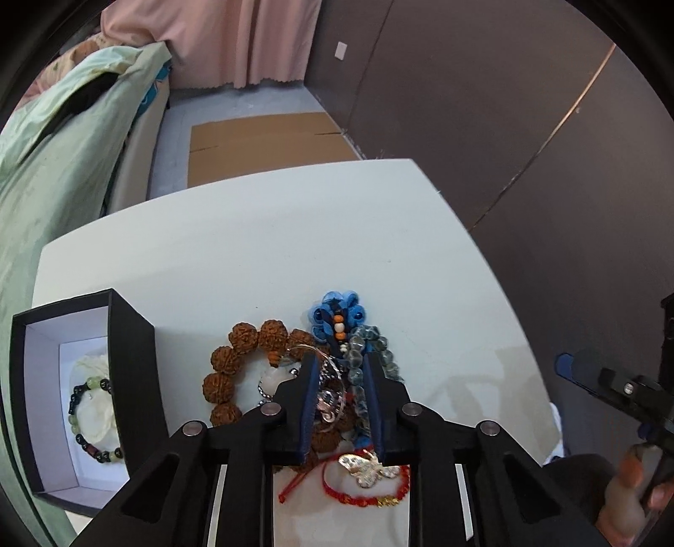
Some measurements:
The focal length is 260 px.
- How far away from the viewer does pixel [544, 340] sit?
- 47.0 centimetres
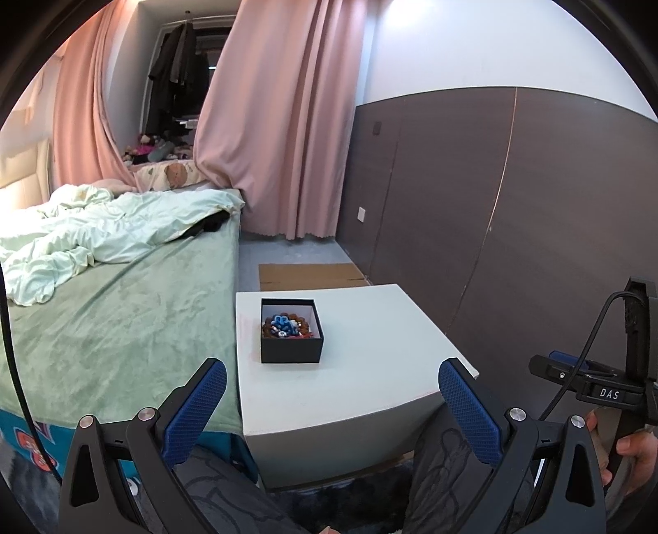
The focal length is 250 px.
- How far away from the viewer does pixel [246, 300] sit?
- 57.0 centimetres
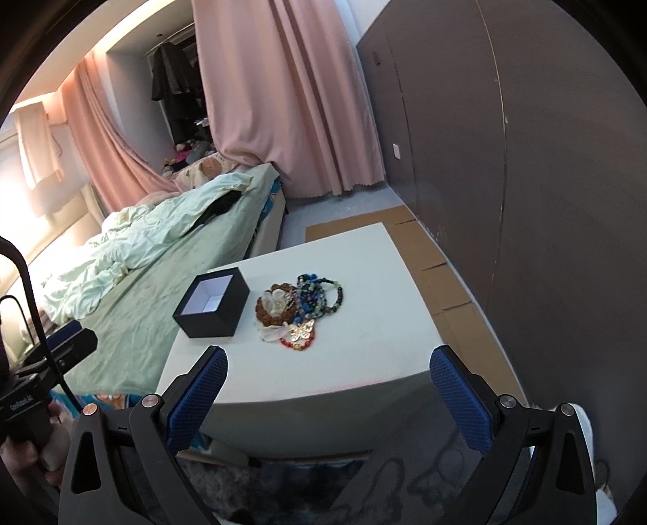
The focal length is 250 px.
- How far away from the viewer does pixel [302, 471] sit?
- 52.7 centimetres
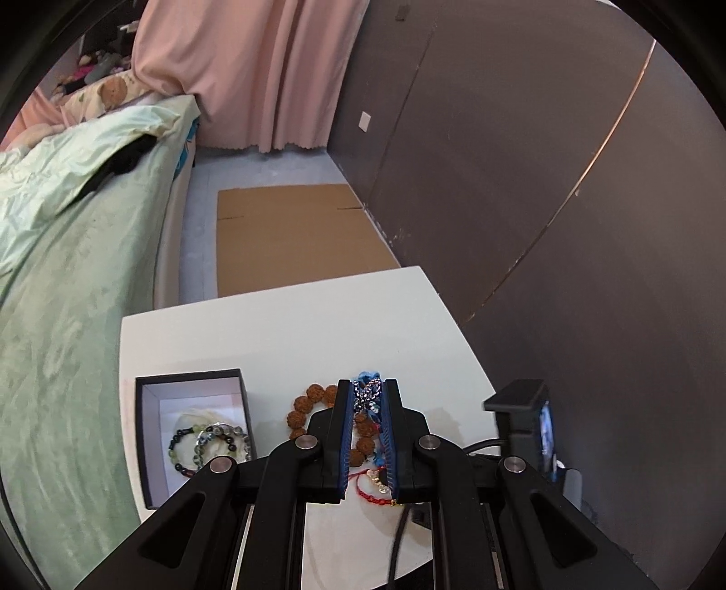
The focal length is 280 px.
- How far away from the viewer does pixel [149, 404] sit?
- 19.7 centimetres
